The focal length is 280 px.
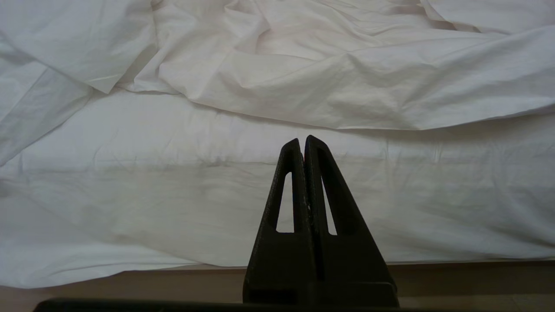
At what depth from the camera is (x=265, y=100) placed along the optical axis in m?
0.382

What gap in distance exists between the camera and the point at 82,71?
41.2cm

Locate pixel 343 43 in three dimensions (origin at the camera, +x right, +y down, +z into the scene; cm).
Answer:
(10.9, -19.3, 46.8)

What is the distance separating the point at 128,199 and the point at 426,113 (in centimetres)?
44.6

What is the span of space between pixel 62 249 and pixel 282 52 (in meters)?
0.518

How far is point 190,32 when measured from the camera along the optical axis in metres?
0.466

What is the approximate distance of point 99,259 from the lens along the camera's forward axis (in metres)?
0.498

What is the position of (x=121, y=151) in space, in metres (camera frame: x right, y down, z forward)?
(-0.227, -0.011, 0.407)

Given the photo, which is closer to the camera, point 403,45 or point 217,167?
point 403,45

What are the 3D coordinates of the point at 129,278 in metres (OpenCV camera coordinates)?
(-0.284, 0.230, 0.537)

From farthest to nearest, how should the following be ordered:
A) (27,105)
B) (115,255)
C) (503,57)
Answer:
(115,255)
(27,105)
(503,57)

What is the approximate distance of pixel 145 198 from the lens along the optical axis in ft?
1.426

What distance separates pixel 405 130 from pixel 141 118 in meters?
0.393

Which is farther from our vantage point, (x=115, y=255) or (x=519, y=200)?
(x=115, y=255)

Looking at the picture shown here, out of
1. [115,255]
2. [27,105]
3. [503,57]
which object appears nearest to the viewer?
[503,57]

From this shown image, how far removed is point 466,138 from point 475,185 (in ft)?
0.244

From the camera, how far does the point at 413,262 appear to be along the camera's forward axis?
0.491 metres

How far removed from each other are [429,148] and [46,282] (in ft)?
2.221

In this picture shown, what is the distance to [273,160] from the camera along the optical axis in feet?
1.316

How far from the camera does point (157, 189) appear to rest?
0.427m

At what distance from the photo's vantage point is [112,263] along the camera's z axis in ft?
1.639

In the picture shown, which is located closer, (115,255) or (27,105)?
(27,105)

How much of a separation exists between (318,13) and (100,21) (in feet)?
1.213
